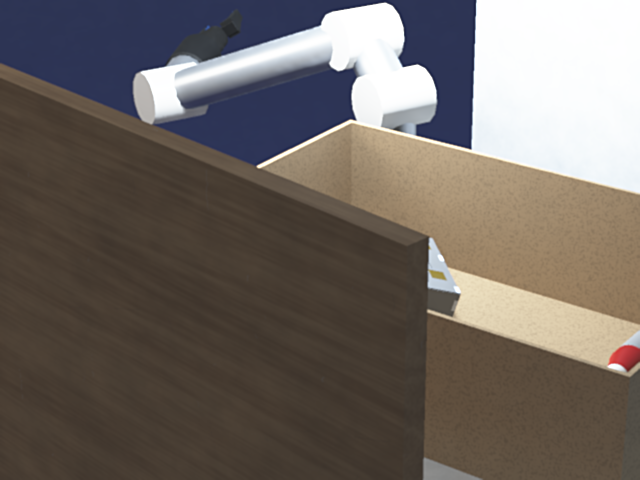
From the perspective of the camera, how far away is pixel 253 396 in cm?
115.3

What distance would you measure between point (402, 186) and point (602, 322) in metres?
0.320

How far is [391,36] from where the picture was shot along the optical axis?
2.146m

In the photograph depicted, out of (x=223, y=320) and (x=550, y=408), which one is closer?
(x=223, y=320)

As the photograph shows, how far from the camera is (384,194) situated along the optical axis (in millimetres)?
2106

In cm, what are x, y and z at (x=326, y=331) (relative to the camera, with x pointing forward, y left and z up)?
(106.9, -0.4, -6.1)

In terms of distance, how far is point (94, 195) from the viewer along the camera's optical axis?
122.7cm

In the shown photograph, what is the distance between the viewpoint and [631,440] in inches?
60.33

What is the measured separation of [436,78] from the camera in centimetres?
531.6

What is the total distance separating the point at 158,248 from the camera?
1.185 metres

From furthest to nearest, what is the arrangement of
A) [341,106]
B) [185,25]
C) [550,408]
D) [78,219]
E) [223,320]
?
1. [185,25]
2. [341,106]
3. [550,408]
4. [78,219]
5. [223,320]

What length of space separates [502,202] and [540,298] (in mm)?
129

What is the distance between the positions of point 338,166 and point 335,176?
0.014 metres

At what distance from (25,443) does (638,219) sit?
0.809 meters

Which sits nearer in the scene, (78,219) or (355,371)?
(355,371)

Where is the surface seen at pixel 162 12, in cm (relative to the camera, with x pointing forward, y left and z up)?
(601.3, 58.8, 84.9)

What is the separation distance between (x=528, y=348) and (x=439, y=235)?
1.773ft

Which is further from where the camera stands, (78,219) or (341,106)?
(341,106)

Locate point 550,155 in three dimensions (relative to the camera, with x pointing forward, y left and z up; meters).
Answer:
(2.273, -0.325, 0.119)

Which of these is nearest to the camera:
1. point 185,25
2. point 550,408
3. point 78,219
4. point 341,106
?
point 78,219

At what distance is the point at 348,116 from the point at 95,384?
3728mm

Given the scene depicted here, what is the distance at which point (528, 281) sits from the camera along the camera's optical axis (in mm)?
2015

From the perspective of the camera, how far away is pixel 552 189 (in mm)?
1946
